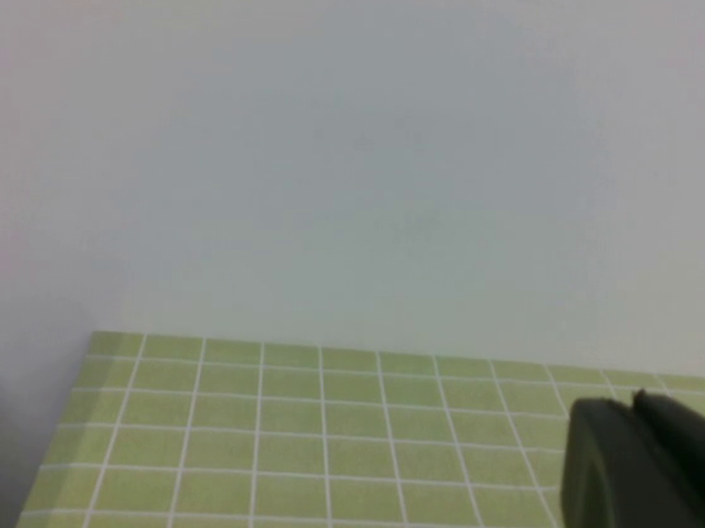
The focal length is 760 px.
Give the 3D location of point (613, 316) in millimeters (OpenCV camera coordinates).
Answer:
(210, 42, 626)

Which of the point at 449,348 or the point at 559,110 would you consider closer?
the point at 559,110

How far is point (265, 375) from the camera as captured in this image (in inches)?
22.98

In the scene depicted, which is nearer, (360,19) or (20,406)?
(360,19)

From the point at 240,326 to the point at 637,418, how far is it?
521mm

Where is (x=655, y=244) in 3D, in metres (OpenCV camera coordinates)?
(0.230, -0.015, 0.593)

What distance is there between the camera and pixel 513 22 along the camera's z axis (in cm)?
49.4

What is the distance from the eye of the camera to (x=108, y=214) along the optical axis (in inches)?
21.50

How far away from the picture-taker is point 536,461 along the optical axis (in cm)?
54.0

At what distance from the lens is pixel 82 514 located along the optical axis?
1.467ft

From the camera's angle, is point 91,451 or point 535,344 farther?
point 535,344

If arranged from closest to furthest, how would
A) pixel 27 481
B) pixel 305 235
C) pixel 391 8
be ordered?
pixel 391 8 < pixel 305 235 < pixel 27 481

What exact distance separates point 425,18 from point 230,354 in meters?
0.29

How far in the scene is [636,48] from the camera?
0.51 metres

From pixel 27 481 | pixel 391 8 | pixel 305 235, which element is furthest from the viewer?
pixel 27 481

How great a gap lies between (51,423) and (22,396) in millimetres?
36

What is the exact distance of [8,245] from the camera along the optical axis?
0.55 meters

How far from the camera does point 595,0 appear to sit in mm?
491

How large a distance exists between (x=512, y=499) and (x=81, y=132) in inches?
14.83

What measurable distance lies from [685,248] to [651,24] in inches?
7.20

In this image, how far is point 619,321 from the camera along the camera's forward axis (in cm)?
62.9

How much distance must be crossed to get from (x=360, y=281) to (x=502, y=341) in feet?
0.44

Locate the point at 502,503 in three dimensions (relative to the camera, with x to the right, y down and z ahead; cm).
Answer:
(9.7, 15.6, 50.2)
